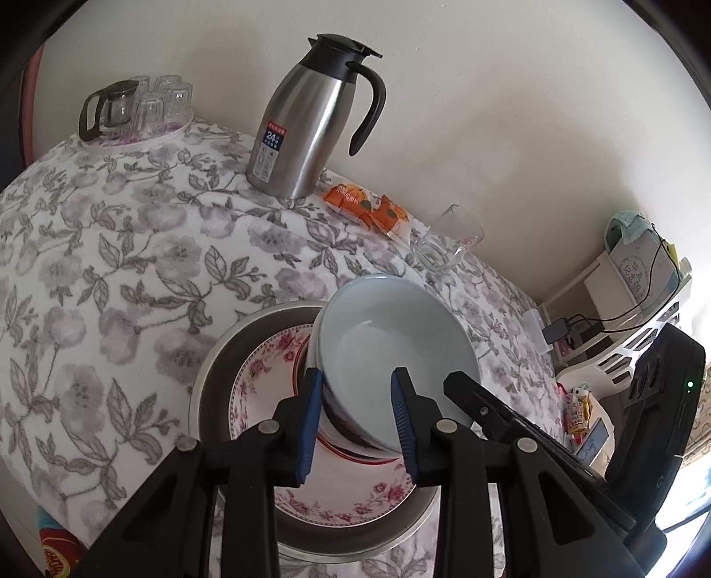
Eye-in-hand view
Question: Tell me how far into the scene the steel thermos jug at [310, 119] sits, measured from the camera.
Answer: 31.3 centimetres.

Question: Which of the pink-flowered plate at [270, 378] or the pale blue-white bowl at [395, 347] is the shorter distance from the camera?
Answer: The pale blue-white bowl.

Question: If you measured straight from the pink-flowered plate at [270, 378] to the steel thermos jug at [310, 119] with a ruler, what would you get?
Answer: 33.5 centimetres.

